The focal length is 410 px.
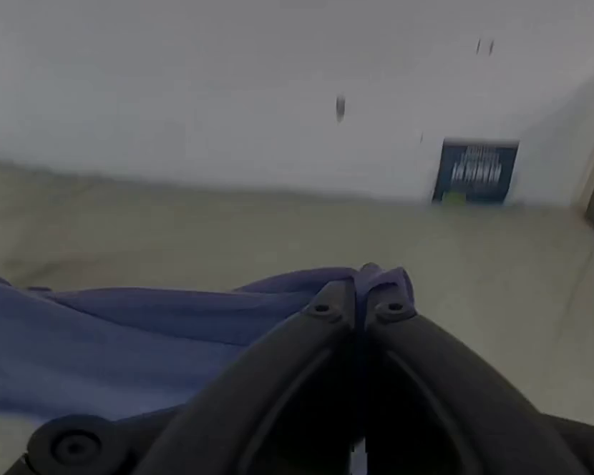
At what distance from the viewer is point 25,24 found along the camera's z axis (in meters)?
0.713

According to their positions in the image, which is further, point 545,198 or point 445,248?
point 545,198

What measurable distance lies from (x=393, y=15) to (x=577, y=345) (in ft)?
2.085

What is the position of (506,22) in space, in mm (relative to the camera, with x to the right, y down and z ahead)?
(383, -381, 598)

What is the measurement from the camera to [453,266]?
67.3cm

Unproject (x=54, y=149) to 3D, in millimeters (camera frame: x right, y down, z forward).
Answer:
(-625, -178, 923)

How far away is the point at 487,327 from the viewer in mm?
568

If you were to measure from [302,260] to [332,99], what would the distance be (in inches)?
12.32

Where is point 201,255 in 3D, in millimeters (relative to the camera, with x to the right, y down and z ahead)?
(-164, 35, 704)

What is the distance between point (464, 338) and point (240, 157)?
0.570 metres

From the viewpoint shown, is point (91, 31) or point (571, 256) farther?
point (91, 31)

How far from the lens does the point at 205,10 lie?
25.91 inches

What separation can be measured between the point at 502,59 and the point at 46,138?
1.076 m

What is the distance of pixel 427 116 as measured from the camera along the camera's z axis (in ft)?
2.461

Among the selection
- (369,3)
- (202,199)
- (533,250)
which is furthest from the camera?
(202,199)

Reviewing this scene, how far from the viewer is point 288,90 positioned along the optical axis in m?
0.748

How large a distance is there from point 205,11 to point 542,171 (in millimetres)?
807

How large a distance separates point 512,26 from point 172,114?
0.714 metres

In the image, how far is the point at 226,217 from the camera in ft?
2.586

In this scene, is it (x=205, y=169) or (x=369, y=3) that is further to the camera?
(x=205, y=169)

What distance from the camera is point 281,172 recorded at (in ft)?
2.875

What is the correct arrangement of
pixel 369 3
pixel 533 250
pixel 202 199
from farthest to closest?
pixel 202 199 → pixel 533 250 → pixel 369 3

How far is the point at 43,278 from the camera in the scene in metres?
0.638
